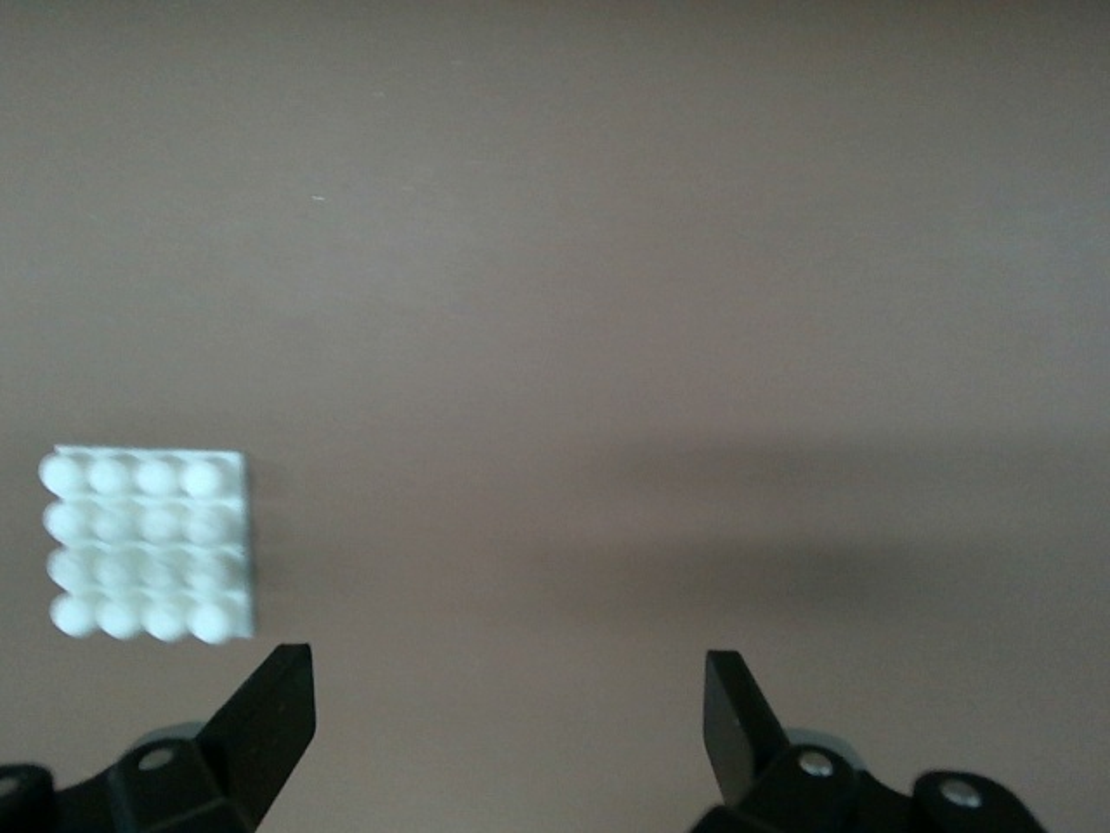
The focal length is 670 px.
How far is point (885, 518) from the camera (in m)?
0.41
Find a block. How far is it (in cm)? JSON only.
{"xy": [148, 524], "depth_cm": 43.1}
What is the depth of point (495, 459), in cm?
42.8
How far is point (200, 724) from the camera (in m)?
0.47
